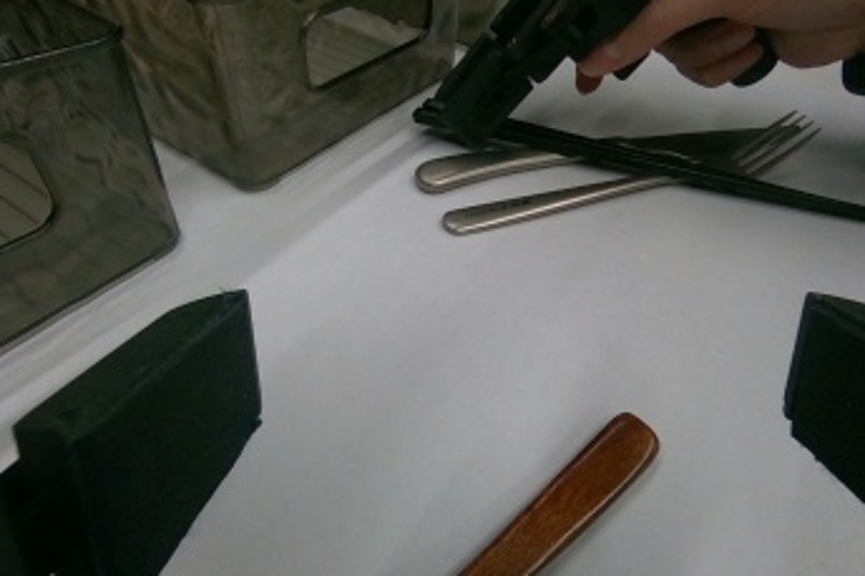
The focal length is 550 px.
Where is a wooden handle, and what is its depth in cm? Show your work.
Position in the image: (569, 494)
Opposite edges: (543, 491), (582, 530)
Span in the image = √((582 − 543)² + (530 − 491)²) = 55 px
Actual span ≈ 1.4 cm
Distance = focal length × actual span / span in the image = 550 × 1.4 / 55 = 14.0 cm
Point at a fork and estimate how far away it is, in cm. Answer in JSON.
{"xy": [642, 182], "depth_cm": 25.3}
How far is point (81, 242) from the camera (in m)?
0.17
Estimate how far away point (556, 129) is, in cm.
28.6
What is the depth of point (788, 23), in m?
0.21
